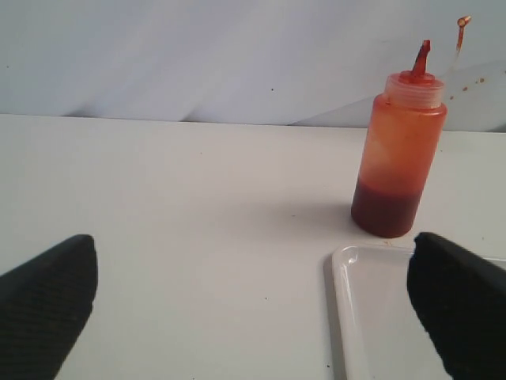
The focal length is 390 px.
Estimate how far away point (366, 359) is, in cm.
31.7
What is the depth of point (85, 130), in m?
0.682
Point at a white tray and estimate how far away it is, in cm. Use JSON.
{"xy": [387, 344], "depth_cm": 32.8}
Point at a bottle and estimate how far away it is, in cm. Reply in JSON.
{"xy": [408, 116], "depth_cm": 38.0}
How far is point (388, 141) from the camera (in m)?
0.401
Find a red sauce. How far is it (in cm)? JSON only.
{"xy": [383, 214], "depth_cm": 43.6}
